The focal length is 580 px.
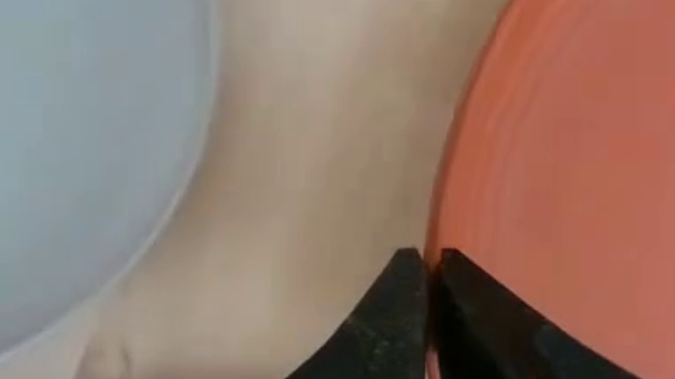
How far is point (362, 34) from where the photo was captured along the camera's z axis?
192 millimetres

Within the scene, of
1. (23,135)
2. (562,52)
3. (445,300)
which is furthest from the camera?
(23,135)

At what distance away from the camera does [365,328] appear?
73mm

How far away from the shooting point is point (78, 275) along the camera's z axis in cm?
17.7

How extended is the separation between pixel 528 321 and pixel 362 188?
0.128m

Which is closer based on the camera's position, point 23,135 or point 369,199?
point 23,135

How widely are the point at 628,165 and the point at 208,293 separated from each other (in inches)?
5.22

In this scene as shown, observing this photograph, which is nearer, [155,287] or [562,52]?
[562,52]

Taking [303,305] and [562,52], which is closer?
[562,52]

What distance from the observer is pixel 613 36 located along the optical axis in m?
0.120

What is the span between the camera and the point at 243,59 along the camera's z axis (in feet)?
0.606

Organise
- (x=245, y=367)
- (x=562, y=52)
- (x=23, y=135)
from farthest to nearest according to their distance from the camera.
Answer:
(x=245, y=367) → (x=23, y=135) → (x=562, y=52)

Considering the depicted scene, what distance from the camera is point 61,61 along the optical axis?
17.3 cm

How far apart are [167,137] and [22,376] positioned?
8.5 centimetres

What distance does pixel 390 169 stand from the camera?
20.1 centimetres

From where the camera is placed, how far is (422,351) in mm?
69

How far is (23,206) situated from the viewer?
0.574ft

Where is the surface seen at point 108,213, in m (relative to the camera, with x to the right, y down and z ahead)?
(-0.069, 0.007, 0.179)

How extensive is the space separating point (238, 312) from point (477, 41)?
0.126 meters

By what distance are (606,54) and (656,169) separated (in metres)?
0.032

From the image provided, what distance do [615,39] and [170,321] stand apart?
6.06 inches

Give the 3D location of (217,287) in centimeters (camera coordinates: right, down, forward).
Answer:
(-3.9, 3.2, 19.3)

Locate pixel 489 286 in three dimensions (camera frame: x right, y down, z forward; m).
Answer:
(0.023, 0.015, 0.087)
